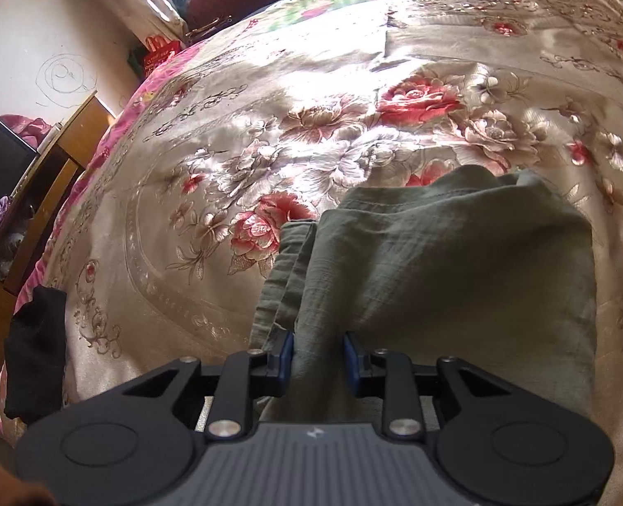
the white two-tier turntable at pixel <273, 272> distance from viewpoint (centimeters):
no white two-tier turntable in view
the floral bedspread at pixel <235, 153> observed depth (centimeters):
34.7
